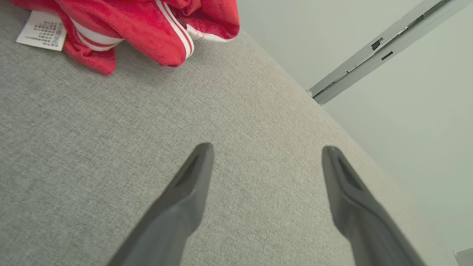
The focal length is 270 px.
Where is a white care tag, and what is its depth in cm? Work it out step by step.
Pixel: (44, 32)
Endpoints: (24, 26), (65, 35)
Span in the image = sqrt((65 - 24)^2 + (35 - 26)^2) = 42 px
Physical span: about 2.7 cm
Depth = focal length * physical span / span in the image = 270 * 2.7 / 42 = 17.4 cm
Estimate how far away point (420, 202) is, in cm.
113.9
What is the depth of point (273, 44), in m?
0.817
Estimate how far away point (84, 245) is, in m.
0.143
